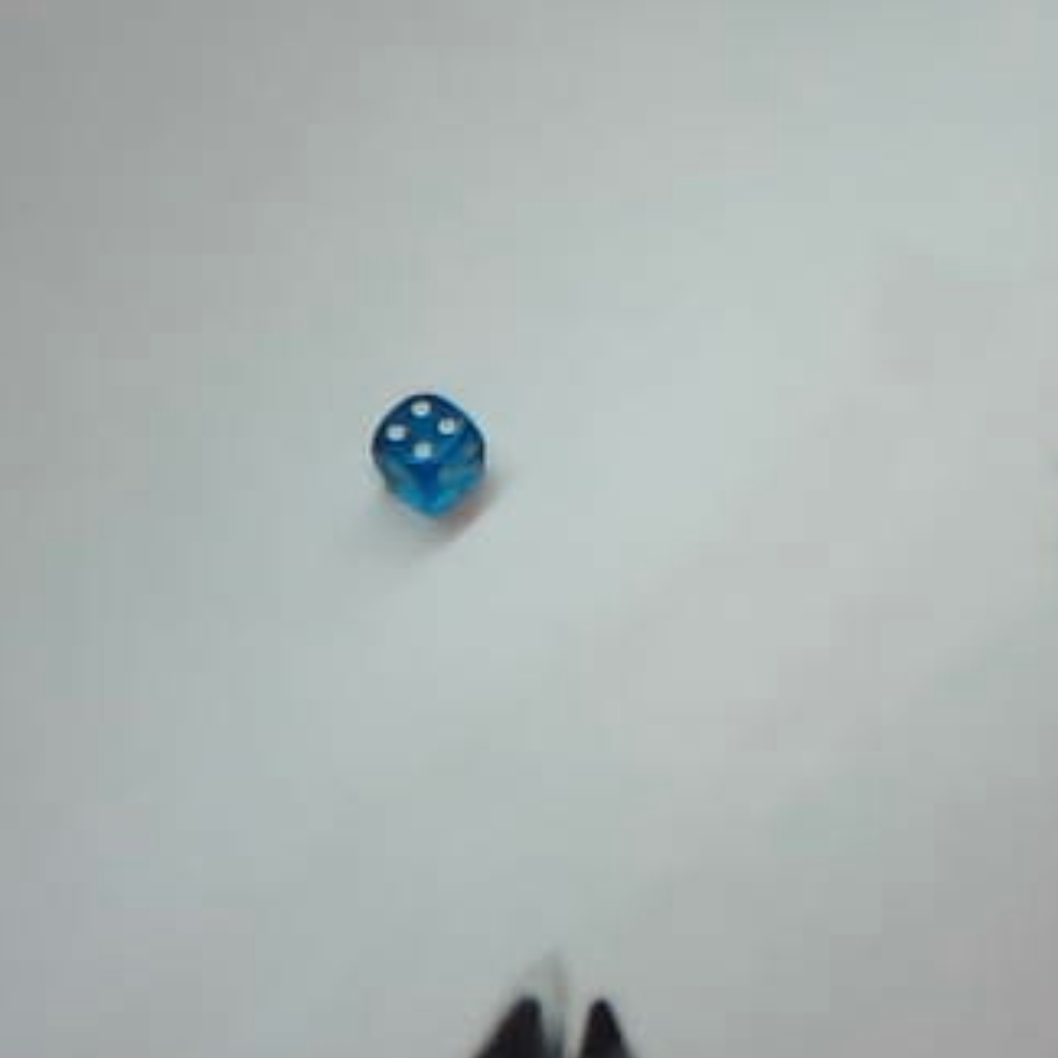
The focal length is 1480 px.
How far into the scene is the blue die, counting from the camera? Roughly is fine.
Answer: 0.20 m
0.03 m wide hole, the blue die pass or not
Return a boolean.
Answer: true
